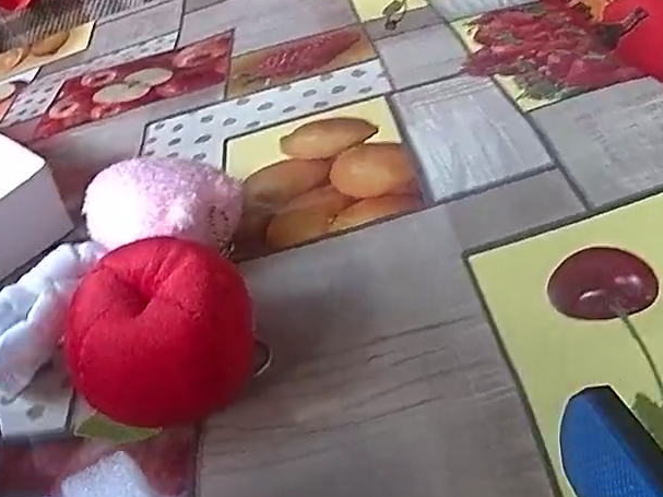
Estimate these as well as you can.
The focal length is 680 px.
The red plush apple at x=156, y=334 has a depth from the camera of twenty centimetres.
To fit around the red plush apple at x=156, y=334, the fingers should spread six centimetres.
